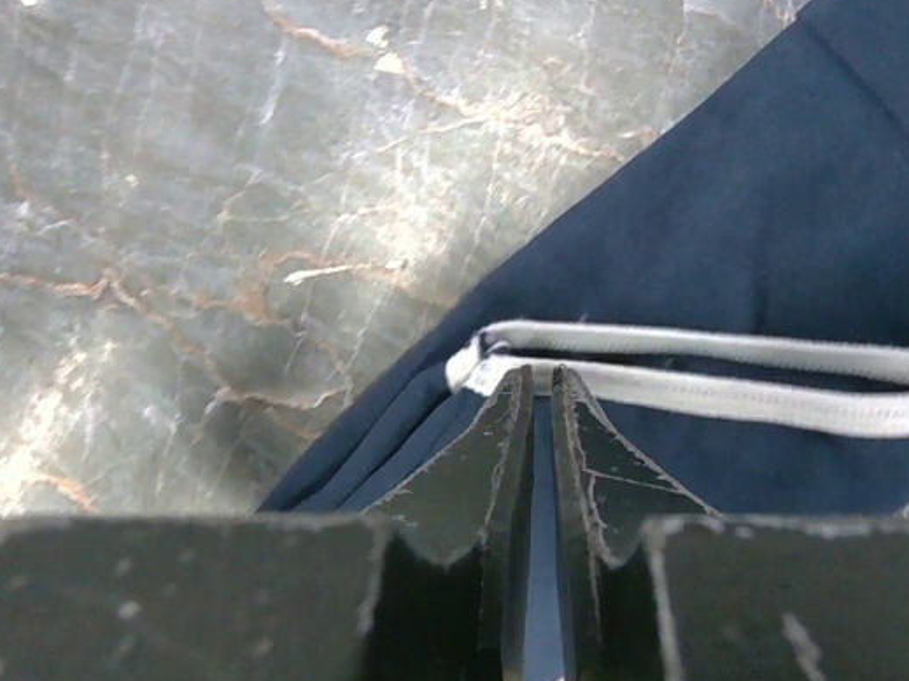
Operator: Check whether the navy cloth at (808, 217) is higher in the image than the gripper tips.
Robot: Yep
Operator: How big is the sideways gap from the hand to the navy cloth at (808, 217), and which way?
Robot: 57mm to the right
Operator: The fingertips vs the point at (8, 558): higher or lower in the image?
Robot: Higher
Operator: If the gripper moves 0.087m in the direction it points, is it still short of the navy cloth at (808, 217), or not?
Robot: Nope
